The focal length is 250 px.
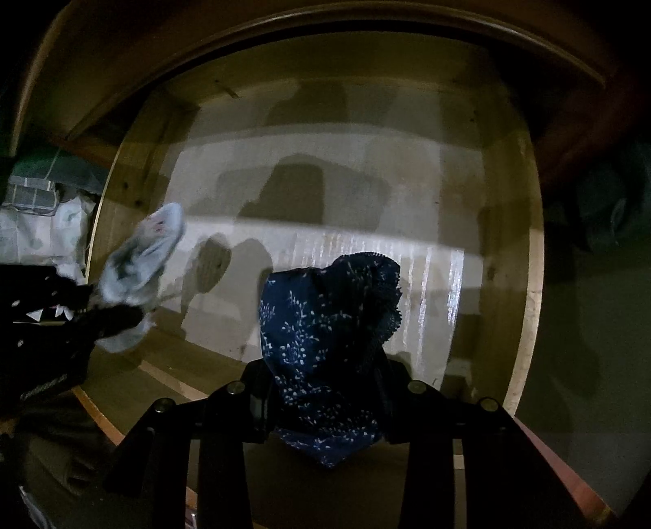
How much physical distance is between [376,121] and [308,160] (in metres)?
0.07

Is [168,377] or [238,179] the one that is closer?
[168,377]

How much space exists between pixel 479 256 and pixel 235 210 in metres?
0.20

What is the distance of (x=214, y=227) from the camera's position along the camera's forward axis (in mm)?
211

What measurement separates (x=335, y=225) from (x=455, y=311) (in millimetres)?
108

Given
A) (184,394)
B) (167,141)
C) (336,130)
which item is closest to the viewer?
(184,394)

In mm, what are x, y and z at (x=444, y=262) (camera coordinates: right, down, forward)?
(85, -10, 163)

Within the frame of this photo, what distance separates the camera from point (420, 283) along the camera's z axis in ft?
0.55

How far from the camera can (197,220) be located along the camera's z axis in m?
0.22

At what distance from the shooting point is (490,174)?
15.0 cm

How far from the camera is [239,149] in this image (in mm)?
212

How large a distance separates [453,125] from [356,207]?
0.12 metres

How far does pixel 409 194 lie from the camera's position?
0.17 meters

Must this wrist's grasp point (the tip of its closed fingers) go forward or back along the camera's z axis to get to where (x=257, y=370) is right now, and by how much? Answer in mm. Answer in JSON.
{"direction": "back", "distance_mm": 42}

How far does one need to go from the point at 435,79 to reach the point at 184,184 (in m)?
0.28

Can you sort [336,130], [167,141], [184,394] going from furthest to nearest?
[167,141], [336,130], [184,394]

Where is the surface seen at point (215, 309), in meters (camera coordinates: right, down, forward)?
(-0.096, 0.029, 0.205)

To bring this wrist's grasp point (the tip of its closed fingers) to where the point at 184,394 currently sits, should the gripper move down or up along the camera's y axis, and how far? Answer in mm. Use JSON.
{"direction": "down", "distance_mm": 49}

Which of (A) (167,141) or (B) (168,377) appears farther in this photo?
(A) (167,141)

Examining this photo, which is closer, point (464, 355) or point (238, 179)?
point (464, 355)

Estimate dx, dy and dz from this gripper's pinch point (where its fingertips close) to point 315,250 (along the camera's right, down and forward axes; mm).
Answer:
(-8, -56, 58)

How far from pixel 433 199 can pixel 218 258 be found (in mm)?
184

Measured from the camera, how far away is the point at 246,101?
21.7cm

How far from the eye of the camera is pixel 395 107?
178 mm

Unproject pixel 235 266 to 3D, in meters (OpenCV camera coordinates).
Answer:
(-0.075, -0.009, 0.203)

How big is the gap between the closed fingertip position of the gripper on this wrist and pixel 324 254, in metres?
0.08

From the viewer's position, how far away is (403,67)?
16.1 cm
